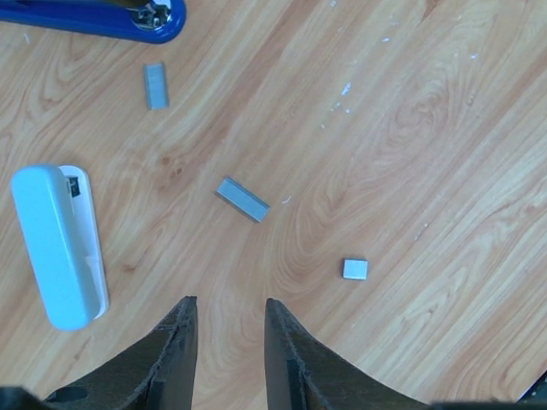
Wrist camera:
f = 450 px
Q1. In the left-right direction, how far is the pale grey-blue block at column 239, row 197 from the fingers? I need it in m.
A1. Right by 0.005 meters.

Q2. Does the end effector have to travel left to line up with the stapler at column 146, row 21?
A2. Yes.

Q3. fingertips to the pale grey-blue block at column 239, row 197, forward component along the gripper's pointing direction only? I need it in m.
A3. 0.136 meters.

Q4. In the approach direction, what's the distance between the fingertips and the stapler at column 146, row 21? I need it in m.
A4. 0.215 meters.

